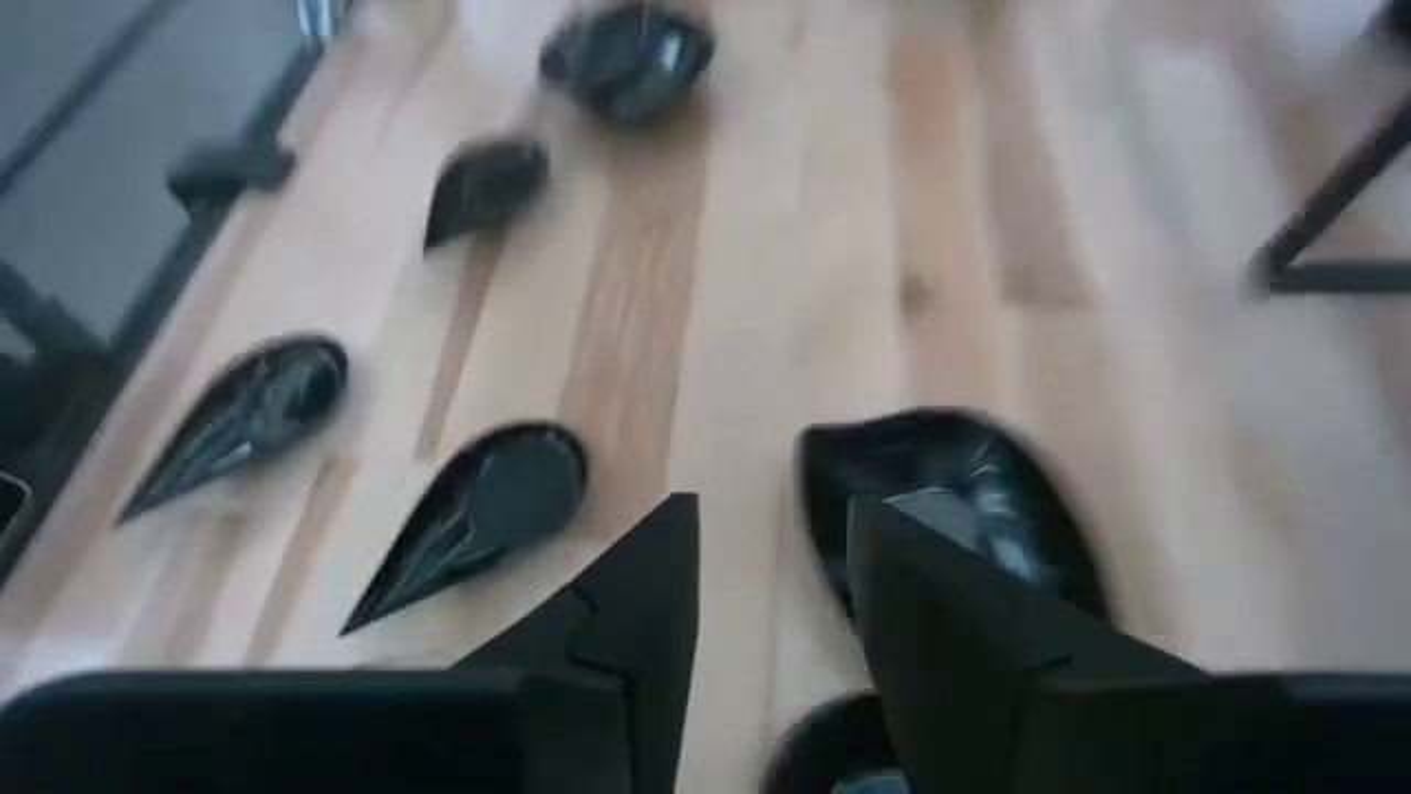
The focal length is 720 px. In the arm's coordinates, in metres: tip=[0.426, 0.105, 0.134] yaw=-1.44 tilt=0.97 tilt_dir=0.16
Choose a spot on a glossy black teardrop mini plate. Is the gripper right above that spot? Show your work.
Glossy black teardrop mini plate: pixel (501, 499)
Going straight down, the gripper lands at: (764, 713)
Offset right in the image ≈ -0.089 m
Offset up in the image ≈ 0.068 m
Image right, in the arm's axes = (cos(yaw), sin(yaw)) = (cos(-1.44), sin(-1.44)) = (0.130, -0.991)
Image up, in the arm's axes = (-sin(yaw), cos(yaw)) = (0.991, 0.130)
Move = offset right · image right + offset up · image up = -0.089 · (0.130, -0.991) + 0.068 · (0.991, 0.130) = (0.056, 0.097) m
Target = tip + move = (0.426, 0.105) + (0.056, 0.097) = (0.482, 0.202) m
Length of the move = √(0.056² + 0.097²) = 0.112 m
Lined up (within 0.02 m)? 0.112 ≥ 0.02, so no
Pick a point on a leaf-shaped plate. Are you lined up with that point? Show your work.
Leaf-shaped plate: pixel (492, 179)
Going straight down, the gripper lands at: (764, 713)
Offset right in the image ≈ -0.118 m
Offset up in the image ≈ 0.232 m
Image right, in the arm's axes = (cos(yaw), sin(yaw)) = (cos(-1.44), sin(-1.44)) = (0.130, -0.991)
Image up, in the arm's axes = (-sin(yaw), cos(yaw)) = (0.991, 0.130)
Move = offset right · image right + offset up · image up = -0.118 · (0.130, -0.991) + 0.232 · (0.991, 0.130) = (0.215, 0.147) m
Target = tip + move = (0.426, 0.105) + (0.215, 0.147) = (0.641, 0.252) m
Length of the move = √(0.215² + 0.147²) = 0.260 m
Lined up (within 0.02 m)? 0.260 ≥ 0.02, so no
